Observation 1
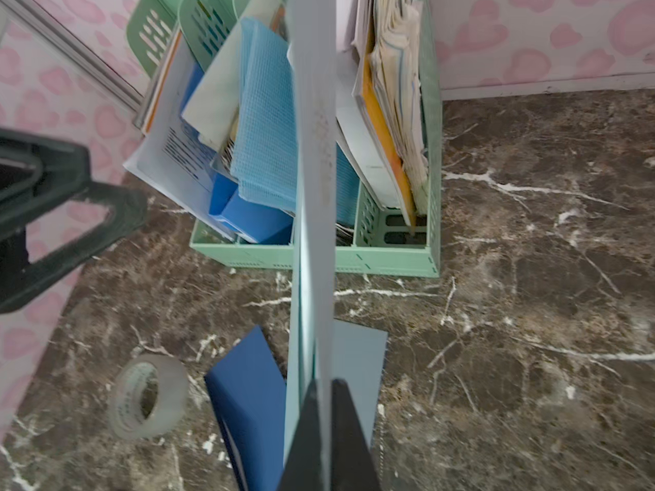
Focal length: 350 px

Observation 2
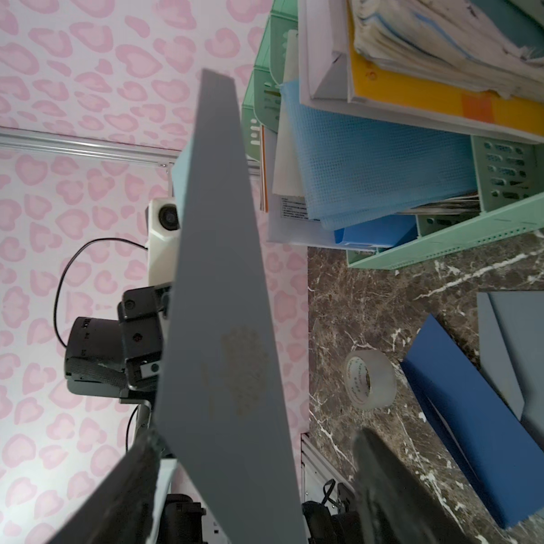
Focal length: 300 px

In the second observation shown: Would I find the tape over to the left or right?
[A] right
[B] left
A
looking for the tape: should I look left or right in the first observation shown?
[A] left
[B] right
A
